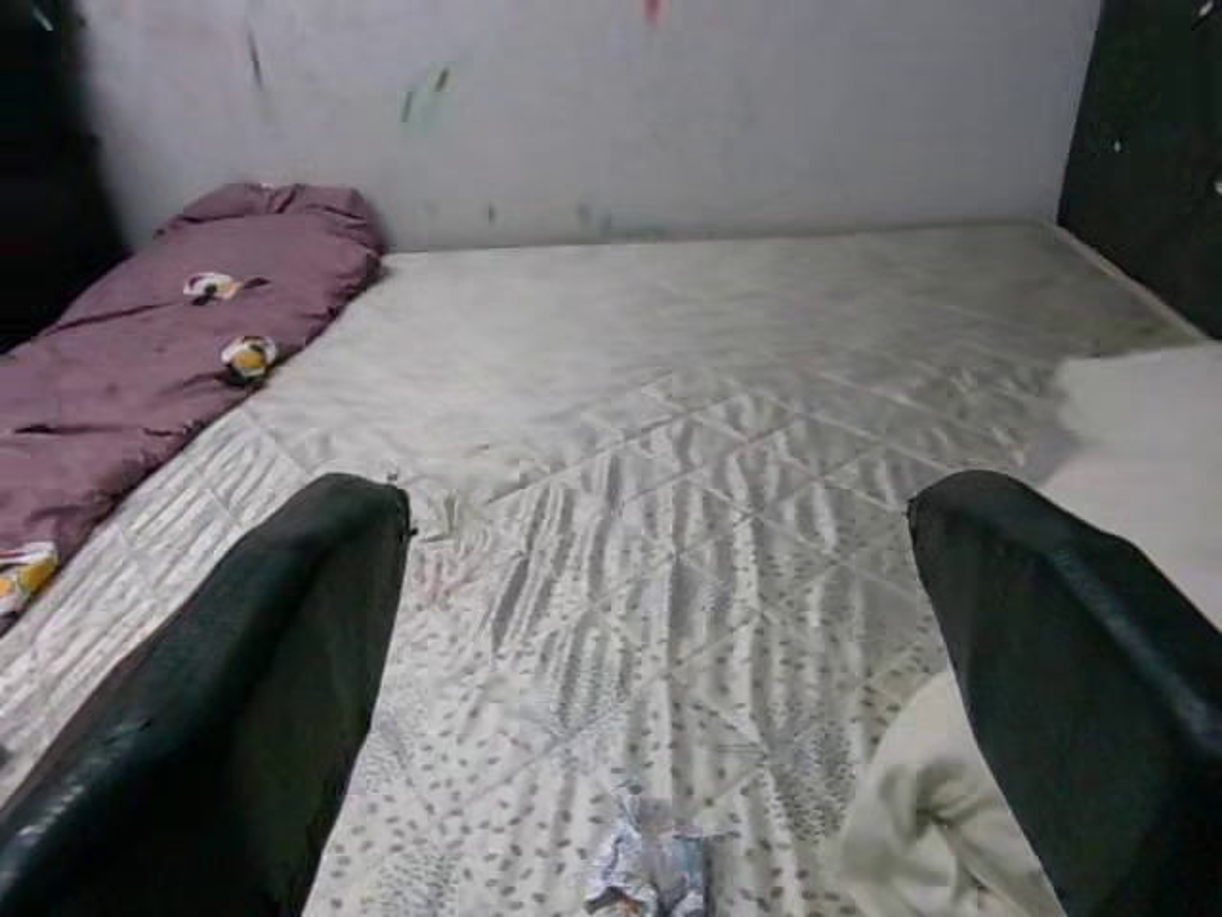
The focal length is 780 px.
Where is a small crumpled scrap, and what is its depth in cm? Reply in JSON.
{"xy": [650, 860], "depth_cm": 43.8}
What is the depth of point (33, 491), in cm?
80.8
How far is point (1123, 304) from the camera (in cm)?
102.4
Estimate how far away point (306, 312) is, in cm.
119.9
